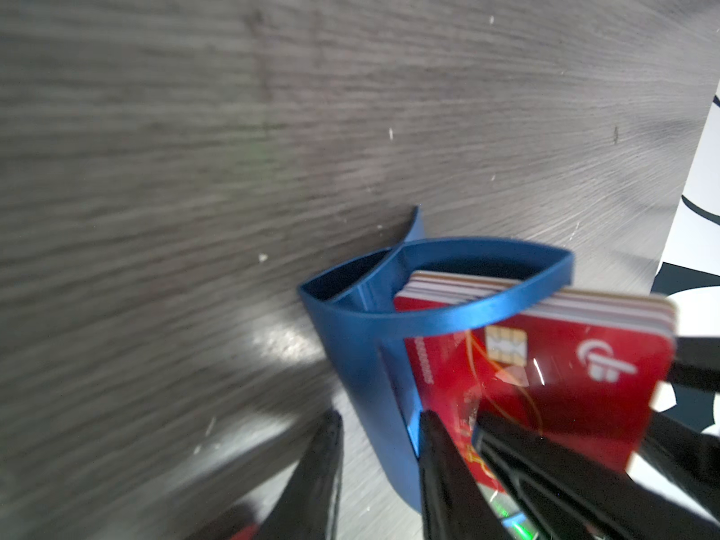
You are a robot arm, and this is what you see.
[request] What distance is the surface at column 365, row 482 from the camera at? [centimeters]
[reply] approximately 12.1 cm
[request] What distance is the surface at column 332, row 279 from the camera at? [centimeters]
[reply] approximately 8.1 cm
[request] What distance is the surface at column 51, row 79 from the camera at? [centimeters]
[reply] approximately 4.4 cm
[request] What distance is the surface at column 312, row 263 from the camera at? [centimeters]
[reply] approximately 7.7 cm
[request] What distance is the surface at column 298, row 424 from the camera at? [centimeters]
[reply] approximately 9.1 cm
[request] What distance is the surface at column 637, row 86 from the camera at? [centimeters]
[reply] approximately 17.1 cm
